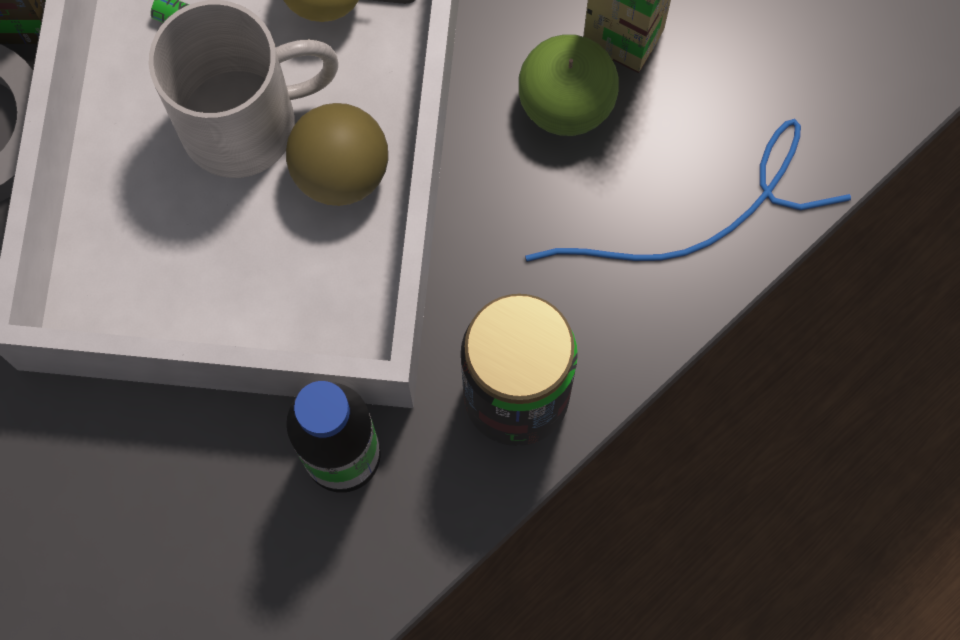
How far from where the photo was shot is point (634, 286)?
3.798 feet

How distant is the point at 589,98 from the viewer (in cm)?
113.4

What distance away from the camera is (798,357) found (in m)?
2.08

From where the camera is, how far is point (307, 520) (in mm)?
1119

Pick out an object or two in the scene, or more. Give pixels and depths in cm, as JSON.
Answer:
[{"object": "ball", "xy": [337, 154], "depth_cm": 111.1}]

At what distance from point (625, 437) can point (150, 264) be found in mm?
987

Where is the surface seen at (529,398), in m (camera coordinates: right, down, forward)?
(0.028, 0.045, 1.005)

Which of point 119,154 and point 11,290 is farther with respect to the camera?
point 119,154

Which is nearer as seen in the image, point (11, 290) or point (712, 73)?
point (11, 290)

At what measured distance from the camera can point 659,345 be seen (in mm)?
1147

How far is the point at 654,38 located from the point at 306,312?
29.7cm

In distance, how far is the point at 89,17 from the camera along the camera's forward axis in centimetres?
119.4

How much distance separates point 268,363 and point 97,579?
0.600 ft

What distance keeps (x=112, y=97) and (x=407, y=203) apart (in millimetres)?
215

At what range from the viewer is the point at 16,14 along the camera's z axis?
1.16 m

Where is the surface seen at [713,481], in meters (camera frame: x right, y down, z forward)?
(0.271, 0.187, 2.038)

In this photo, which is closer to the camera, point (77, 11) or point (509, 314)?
point (509, 314)

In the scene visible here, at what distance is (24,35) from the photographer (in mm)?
1190
